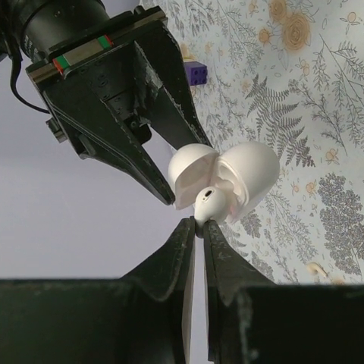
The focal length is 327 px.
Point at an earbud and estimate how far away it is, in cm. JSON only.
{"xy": [209, 203], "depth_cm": 13.7}
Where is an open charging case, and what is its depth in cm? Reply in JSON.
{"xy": [241, 168], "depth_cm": 13.3}
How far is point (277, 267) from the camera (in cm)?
54.9
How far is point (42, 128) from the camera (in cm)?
70.6
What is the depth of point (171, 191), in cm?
15.9
